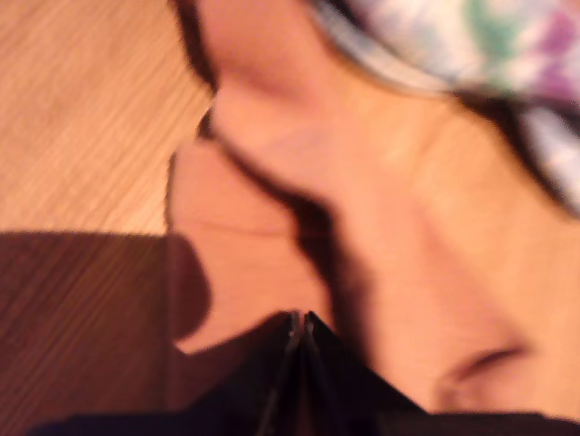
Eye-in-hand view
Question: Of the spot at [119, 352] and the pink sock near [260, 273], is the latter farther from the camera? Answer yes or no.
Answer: yes

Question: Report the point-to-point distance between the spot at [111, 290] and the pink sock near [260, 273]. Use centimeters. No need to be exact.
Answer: 5cm

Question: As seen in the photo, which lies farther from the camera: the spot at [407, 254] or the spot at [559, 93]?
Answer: the spot at [559, 93]

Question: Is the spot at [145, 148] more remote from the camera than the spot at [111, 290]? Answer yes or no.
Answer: yes

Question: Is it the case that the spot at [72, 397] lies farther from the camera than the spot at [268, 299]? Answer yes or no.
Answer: no

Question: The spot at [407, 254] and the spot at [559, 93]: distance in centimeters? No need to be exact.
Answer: 10cm

